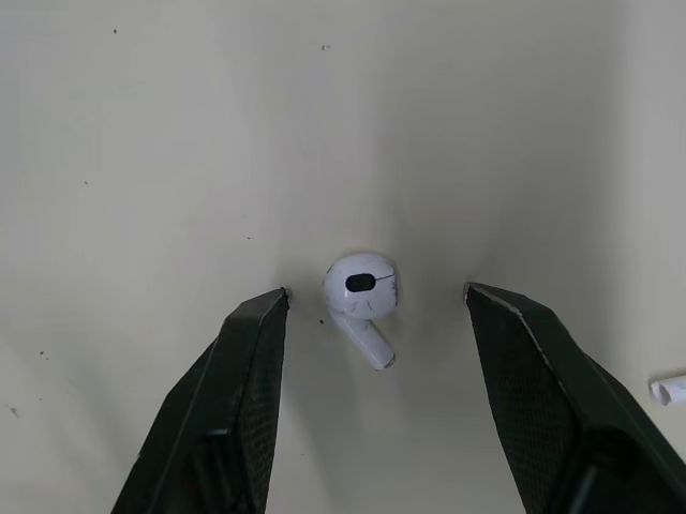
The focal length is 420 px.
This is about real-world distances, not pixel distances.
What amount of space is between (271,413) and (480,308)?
5.0cm

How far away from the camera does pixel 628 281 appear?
0.329 ft

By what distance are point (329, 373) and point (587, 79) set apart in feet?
0.29

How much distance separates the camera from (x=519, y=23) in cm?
8.2

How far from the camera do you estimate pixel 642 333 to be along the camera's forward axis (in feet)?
0.34

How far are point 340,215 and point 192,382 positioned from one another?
1.85 inches

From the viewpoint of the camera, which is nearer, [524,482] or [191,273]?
[524,482]

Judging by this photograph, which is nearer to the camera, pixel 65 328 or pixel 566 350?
pixel 566 350

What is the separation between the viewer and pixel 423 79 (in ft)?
0.28

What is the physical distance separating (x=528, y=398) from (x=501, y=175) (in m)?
0.05

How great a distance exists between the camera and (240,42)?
8.3cm

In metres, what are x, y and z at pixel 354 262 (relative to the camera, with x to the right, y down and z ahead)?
(0.002, 0.001, 0.096)

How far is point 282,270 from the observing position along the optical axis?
0.10 metres

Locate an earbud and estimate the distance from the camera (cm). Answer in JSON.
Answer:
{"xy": [363, 296], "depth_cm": 9.6}

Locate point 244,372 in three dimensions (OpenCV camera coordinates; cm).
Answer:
(-1.6, 1.8, 6.7)

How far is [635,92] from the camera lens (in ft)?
0.28

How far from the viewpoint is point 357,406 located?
11.0cm
